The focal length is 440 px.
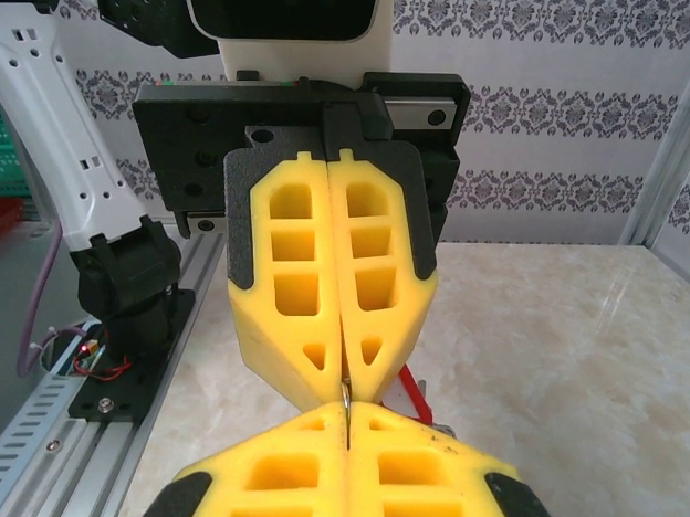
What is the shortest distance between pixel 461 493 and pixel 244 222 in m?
0.073

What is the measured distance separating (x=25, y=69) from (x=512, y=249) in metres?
0.658

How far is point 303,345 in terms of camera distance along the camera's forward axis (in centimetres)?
9.7

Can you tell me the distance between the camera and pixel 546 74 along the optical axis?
0.648 metres

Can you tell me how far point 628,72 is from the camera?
649mm

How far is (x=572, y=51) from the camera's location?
2.074ft

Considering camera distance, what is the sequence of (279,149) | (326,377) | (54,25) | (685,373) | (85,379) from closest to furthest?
(326,377)
(279,149)
(54,25)
(85,379)
(685,373)

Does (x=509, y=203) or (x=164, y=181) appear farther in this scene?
(x=509, y=203)

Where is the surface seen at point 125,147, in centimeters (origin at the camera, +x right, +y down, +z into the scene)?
(-34.5, -17.5, 68.4)

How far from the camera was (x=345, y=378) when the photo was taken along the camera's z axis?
9.7 cm

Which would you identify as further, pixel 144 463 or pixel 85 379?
pixel 85 379

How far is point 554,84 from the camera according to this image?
65.6 cm

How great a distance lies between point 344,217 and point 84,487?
37.7cm

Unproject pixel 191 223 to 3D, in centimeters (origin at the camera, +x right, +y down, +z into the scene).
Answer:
(-5.7, -1.3, 16.2)

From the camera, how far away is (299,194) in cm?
11.3

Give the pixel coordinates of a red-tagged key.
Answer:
[413,392]

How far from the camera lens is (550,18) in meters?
0.608

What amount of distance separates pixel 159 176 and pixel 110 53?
0.610 meters
